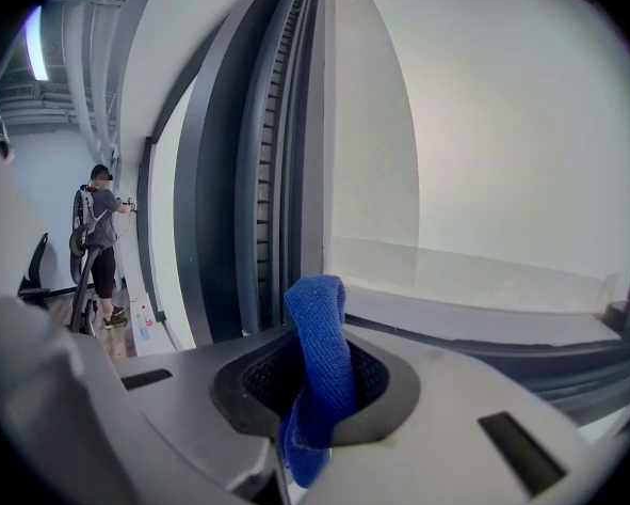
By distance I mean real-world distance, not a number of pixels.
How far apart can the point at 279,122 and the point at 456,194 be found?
0.154 metres

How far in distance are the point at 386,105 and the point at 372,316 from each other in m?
0.194

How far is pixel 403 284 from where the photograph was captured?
0.136 meters

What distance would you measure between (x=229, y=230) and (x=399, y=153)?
0.159m

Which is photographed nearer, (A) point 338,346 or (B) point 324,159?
(A) point 338,346

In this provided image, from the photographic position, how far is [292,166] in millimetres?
117

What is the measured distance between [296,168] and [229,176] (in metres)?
0.053

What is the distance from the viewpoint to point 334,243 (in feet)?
0.539

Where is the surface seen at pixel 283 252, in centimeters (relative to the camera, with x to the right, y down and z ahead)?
(-2.5, 0.0, 12.5)

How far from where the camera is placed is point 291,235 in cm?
12.6

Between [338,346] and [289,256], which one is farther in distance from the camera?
[289,256]

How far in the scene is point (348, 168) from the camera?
0.146 meters

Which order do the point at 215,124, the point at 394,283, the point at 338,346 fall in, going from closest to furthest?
the point at 338,346
the point at 215,124
the point at 394,283

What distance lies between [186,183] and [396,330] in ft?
0.646

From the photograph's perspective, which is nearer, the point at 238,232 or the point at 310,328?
the point at 310,328

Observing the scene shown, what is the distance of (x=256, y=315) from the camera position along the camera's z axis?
0.380ft

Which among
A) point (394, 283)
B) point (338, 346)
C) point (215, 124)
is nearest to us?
point (338, 346)

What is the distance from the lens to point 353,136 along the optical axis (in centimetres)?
13.7

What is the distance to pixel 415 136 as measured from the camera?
10.9 centimetres

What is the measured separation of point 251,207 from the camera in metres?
0.103

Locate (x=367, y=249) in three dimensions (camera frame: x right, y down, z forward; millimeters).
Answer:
(50, -3, 149)

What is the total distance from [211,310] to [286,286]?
0.066 meters

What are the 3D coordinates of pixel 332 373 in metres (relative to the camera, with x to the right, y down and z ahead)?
(0.008, 0.058, 0.067)
